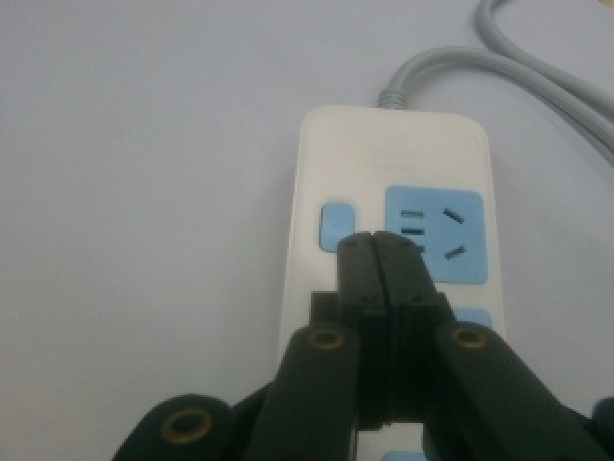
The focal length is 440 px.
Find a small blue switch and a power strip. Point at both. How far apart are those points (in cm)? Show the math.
Small blue switch: at (335, 226), depth ~ 14.6 cm
Power strip: at (391, 200), depth ~ 15.1 cm
Difference in the image plane ~ 2.1 cm
Depth difference = 15.1 - 14.6 = 0.5 cm
Straight-line distance = sqrt(difference in the image plane**2 + depth difference**2) = sqrt(2.1**2 + 0.5**2) = 2.2 cm
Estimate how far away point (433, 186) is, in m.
0.154
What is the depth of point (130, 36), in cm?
20.7
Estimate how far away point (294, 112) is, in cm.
19.7
